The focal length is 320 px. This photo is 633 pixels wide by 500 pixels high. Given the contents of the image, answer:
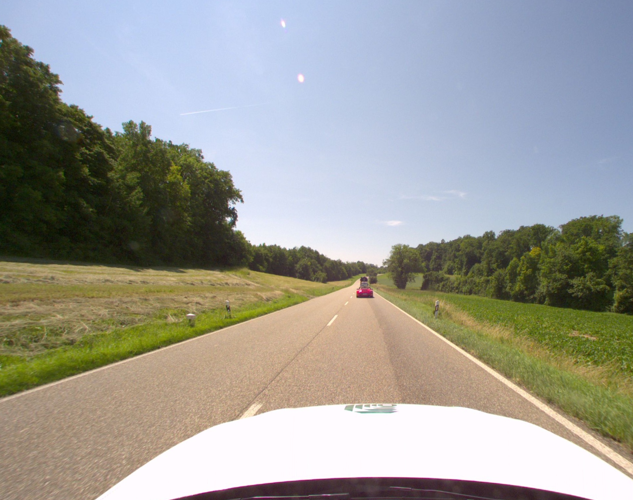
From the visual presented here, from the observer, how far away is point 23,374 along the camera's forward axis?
592 centimetres

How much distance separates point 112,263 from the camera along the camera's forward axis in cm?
3793

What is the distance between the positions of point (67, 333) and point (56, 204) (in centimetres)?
2855

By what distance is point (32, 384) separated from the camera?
5.71 metres

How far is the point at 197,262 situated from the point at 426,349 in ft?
213

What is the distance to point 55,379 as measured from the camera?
6.03m

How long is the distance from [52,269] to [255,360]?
21536 millimetres

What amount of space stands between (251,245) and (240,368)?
74799 millimetres

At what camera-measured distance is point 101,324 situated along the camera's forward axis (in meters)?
11.3

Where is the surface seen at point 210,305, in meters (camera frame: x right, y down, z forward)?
(-5.60, 3.09, 18.50)

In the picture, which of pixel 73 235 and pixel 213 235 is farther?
pixel 213 235

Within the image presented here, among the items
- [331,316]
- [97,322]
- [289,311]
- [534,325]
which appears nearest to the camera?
[97,322]

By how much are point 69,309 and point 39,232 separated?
81.4ft

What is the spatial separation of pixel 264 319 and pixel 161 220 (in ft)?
124

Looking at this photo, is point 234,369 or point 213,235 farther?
point 213,235

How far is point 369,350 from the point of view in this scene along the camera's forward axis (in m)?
7.17

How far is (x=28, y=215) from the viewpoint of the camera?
92.9 feet

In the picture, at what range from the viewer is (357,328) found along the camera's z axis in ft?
35.7

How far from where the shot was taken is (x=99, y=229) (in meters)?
38.4

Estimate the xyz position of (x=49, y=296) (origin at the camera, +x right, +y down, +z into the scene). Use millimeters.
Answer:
(-8714, 1632, 12167)

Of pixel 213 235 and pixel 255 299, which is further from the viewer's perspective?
pixel 213 235

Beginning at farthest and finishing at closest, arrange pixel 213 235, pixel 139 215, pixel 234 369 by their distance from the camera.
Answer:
pixel 213 235, pixel 139 215, pixel 234 369

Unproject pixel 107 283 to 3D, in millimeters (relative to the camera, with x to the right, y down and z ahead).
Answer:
(-10673, 1852, 18691)
